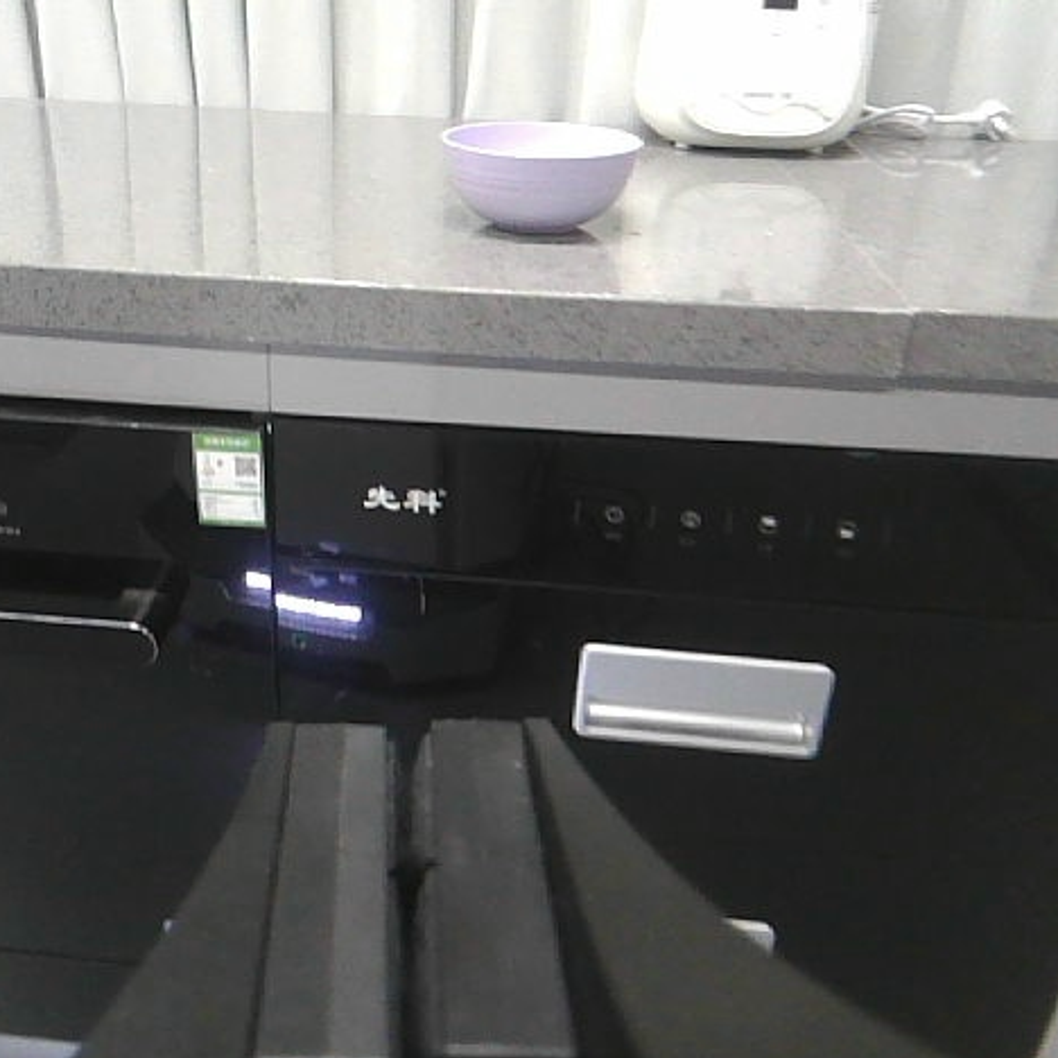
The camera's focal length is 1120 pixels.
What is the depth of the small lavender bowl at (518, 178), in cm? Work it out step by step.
Physical size ≈ 11.7 cm
Edge pixels: (451, 178), (629, 178)
Apparent size = 629 - 451 = 178 px
Depth = focal length · physical size / apparent size = 1120 · 11.7 / 178 = 73.6 cm
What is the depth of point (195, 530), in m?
0.739
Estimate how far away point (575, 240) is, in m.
0.747
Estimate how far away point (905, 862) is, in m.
0.803
